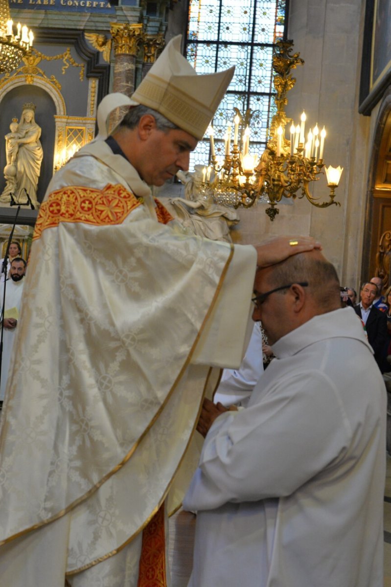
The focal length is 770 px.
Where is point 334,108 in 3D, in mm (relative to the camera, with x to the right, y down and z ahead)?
(2732, -3631, 15188)

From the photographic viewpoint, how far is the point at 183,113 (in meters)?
2.47

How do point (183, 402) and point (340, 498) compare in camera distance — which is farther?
point (183, 402)

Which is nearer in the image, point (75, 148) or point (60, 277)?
point (60, 277)

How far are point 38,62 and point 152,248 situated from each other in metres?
13.5

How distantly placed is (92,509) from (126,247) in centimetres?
76

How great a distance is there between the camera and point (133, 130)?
98.5 inches

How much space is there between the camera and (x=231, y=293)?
2244mm

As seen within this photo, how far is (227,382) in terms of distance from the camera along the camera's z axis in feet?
17.8

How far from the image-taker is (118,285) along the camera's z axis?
87.9 inches

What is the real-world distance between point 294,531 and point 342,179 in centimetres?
1364

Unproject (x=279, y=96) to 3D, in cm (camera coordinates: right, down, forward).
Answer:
(102, -238, 934)

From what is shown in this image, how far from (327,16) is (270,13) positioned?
163 centimetres

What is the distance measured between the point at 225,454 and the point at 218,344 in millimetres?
377

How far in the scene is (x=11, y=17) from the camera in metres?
14.5

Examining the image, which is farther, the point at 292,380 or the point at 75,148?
the point at 75,148

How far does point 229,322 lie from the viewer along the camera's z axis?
225cm

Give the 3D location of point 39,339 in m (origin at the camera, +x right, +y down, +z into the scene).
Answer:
(-0.46, 0.14, 2.27)

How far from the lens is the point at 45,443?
7.28ft

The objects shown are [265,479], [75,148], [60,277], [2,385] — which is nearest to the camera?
[265,479]

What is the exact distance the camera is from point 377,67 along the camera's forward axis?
1344 cm

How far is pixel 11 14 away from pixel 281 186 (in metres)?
8.34

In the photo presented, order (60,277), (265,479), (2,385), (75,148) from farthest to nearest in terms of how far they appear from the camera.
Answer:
1. (75,148)
2. (2,385)
3. (60,277)
4. (265,479)
